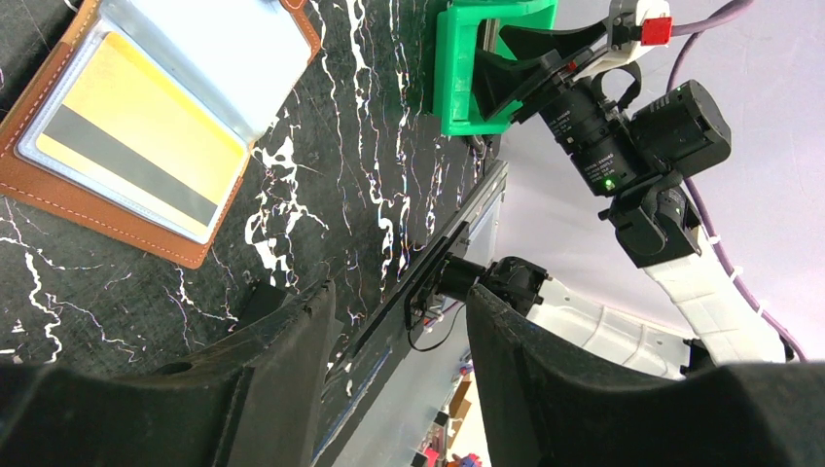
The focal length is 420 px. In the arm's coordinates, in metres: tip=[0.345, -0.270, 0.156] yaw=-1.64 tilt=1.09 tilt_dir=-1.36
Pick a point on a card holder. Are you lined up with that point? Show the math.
Card holder: pixel (43, 190)
Where the gripper would land if lowered straight down: (166, 200)
Offset right in the picture ≈ -0.040 m
Offset up in the picture ≈ 0.024 m
Picture right, in the arm's axes = (cos(yaw), sin(yaw)) = (cos(-1.64), sin(-1.64)) = (-0.069, -0.998)
Picture up, in the arm's axes = (-sin(yaw), cos(yaw)) = (0.998, -0.069)
Move = offset right × picture right + offset up × picture up = -0.040 × (-0.069, -0.998) + 0.024 × (0.998, -0.069) = (0.027, 0.038) m
Target = tip + move = (0.345, -0.270) + (0.027, 0.038) = (0.372, -0.232) m
Distance to move = √(0.027² + 0.038²) = 0.047 m
Lined up (within 0.02 m)? 0.047 ≥ 0.02, so no
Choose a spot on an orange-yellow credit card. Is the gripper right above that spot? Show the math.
Orange-yellow credit card: pixel (136, 146)
Where the gripper would land if lowered straight down: (166, 200)
Offset right in the picture ≈ -0.003 m
Offset up in the picture ≈ 0.029 m
Picture right, in the arm's axes = (cos(yaw), sin(yaw)) = (cos(-1.64), sin(-1.64)) = (-0.069, -0.998)
Picture up, in the arm's axes = (-sin(yaw), cos(yaw)) = (0.998, -0.069)
Move = offset right × picture right + offset up × picture up = -0.003 × (-0.069, -0.998) + 0.029 × (0.998, -0.069) = (0.029, 0.001) m
Target = tip + move = (0.345, -0.270) + (0.029, 0.001) = (0.374, -0.269) m
Distance to move = √(0.029² + 0.001²) = 0.029 m
Lined up (within 0.02 m)? 0.029 ≥ 0.02, so no
